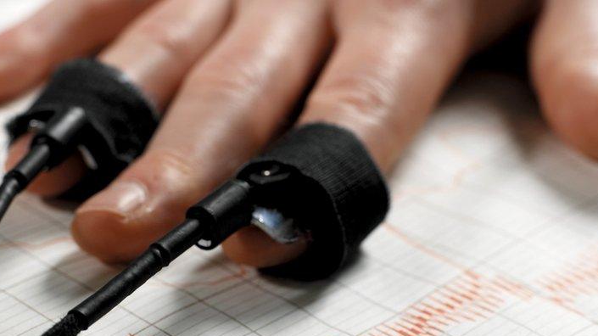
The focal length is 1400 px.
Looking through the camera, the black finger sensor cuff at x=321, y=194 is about 26.6 centimetres away.
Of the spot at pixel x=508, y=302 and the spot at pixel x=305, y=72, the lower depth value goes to the spot at pixel x=508, y=302.
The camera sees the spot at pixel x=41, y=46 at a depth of 34.4 centimetres.
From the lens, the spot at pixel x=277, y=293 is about 27.3 centimetres away.
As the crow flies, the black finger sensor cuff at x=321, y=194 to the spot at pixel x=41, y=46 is 10.9 centimetres.
